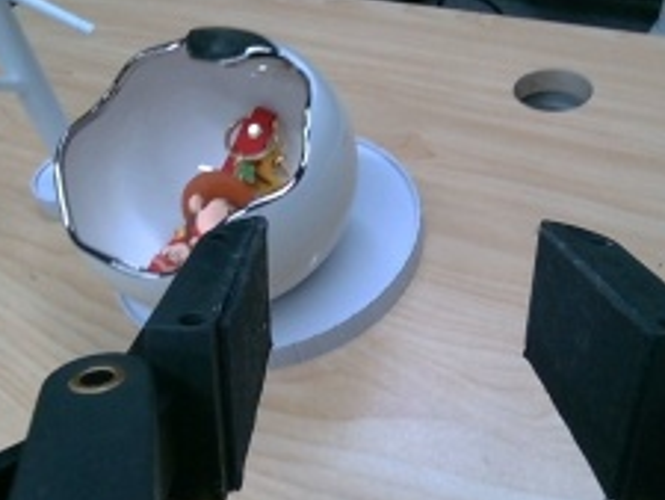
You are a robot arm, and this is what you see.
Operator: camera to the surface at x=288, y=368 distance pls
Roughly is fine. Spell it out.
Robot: Two hundred ninety-six millimetres
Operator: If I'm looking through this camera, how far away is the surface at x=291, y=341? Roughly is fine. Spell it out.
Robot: Two hundred eighty-nine millimetres
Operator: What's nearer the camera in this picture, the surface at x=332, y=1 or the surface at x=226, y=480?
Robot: The surface at x=226, y=480
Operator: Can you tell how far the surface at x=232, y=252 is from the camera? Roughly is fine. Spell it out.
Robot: Ninety-four millimetres
